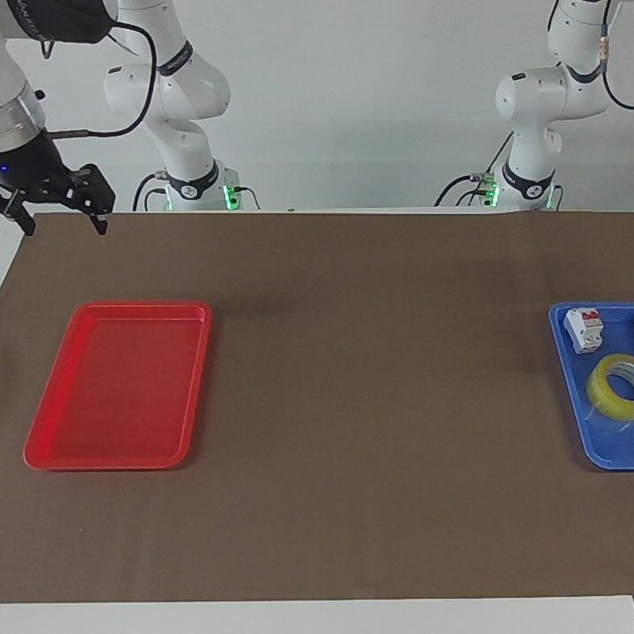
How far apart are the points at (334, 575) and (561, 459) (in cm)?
41.9
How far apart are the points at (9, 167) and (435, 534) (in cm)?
74.3
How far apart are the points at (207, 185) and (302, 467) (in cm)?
74.1
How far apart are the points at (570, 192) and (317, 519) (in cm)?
169.1
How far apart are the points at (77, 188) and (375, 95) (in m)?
1.25
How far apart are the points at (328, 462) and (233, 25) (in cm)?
124.6
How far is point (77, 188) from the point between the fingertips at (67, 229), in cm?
9.8
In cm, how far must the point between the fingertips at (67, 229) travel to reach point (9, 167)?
14.8
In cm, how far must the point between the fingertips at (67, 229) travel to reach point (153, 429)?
37.7
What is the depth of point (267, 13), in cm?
147.5
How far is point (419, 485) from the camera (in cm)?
88.1
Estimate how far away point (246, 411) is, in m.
0.95
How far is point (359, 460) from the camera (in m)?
0.90
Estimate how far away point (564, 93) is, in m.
1.11
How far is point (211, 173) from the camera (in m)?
1.29
